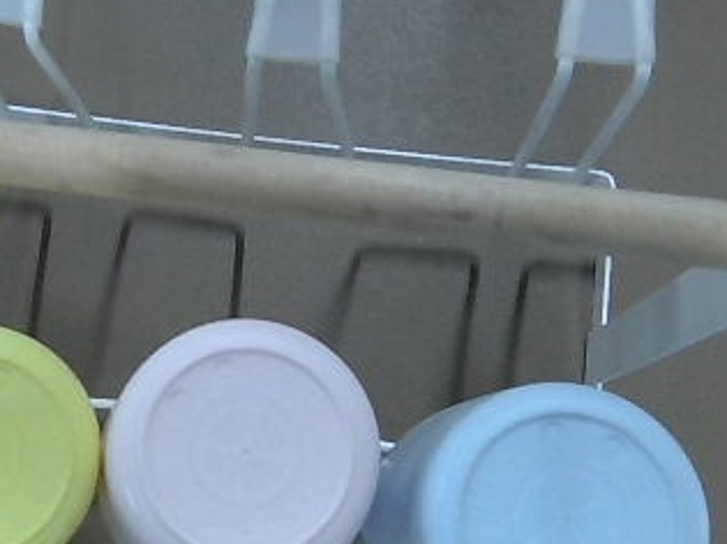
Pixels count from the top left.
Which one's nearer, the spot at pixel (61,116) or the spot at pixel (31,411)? the spot at pixel (31,411)
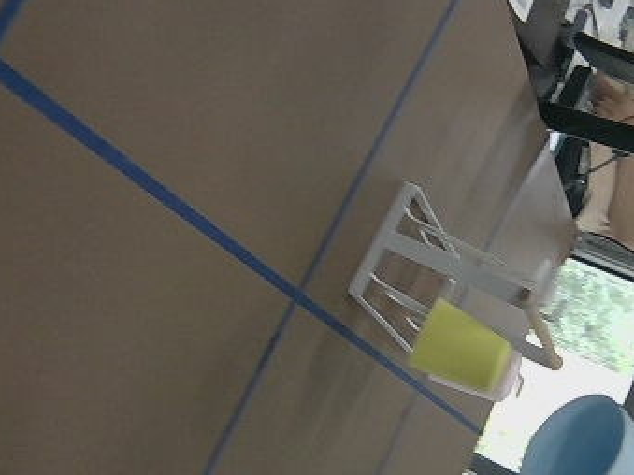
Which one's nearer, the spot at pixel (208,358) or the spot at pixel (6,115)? the spot at pixel (6,115)
